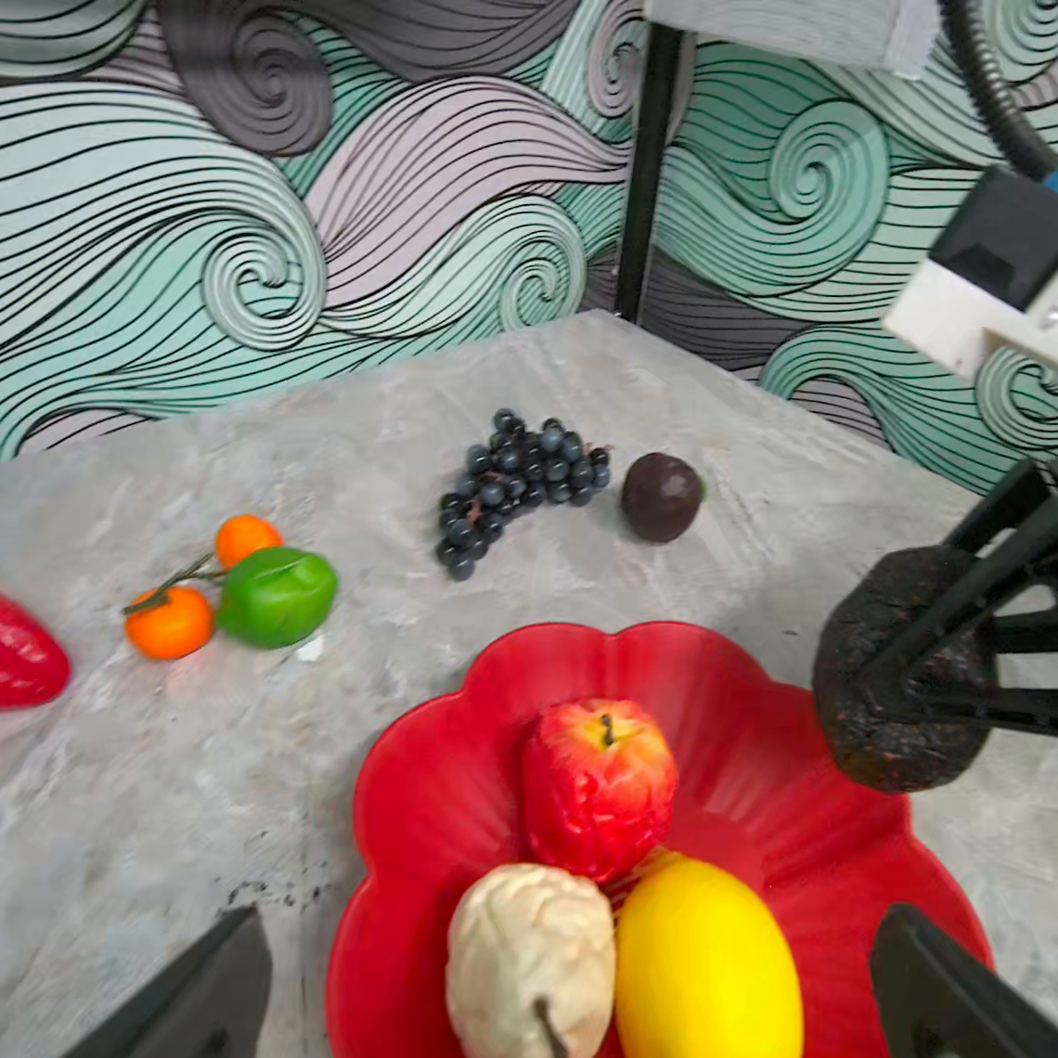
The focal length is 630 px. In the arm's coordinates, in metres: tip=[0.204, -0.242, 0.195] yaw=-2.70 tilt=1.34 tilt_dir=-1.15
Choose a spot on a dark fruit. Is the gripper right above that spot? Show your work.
Dark fruit: at (865, 713)
Where the gripper would land: below the image
Error right in the image ≈ 0.108 m
Error up in the image ≈ 0.095 m
Image right, in the arm's axes = (cos(yaw), sin(yaw)) = (cos(-2.70), sin(-2.70)) = (-0.904, -0.427)
Image up, in the arm's axes = (-sin(yaw), cos(yaw)) = (0.427, -0.904)
Move = error right × image right + error up × image up = 0.108 × (-0.904, -0.427) + 0.095 × (0.427, -0.904) = (-0.057, -0.132) m
Goal = tip + move = (0.204, -0.242) + (-0.057, -0.132) = (0.147, -0.374) m
Length of the move = √((-0.057)² + (-0.132)²) = 0.144 m
Lined up (within 0.02 m)? 0.144 ≥ 0.02, so no
